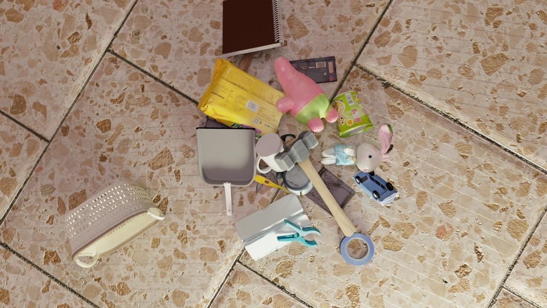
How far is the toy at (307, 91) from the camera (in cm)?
106.7
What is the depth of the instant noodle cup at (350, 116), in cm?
109.7
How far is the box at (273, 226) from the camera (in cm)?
111.7
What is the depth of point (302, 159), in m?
1.028
